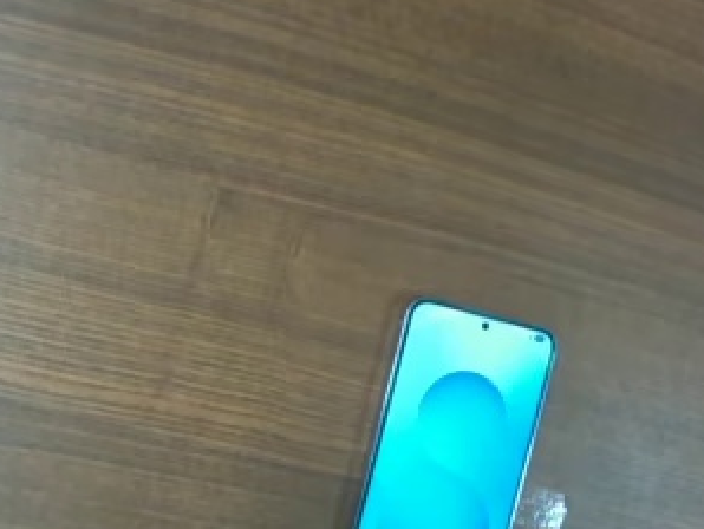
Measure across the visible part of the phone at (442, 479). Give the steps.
Actual size ≈ 6.9 cm
Edge pixels: (368, 460), (517, 498)
Size in pixels = √((517 − 368)² + (498 − 460)²) = 154 px
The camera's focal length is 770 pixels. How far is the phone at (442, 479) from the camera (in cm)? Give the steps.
Depth = focal length × actual size ÷ size in pixels = 770 × 6.9 ÷ 154 = 34.5 cm
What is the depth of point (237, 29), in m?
0.31
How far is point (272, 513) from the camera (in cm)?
32.3
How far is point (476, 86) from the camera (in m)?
0.33
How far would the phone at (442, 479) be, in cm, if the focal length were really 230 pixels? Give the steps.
Depth = focal length × actual size ÷ size in pixels = 230 × 6.9 ÷ 154 = 10.3 cm
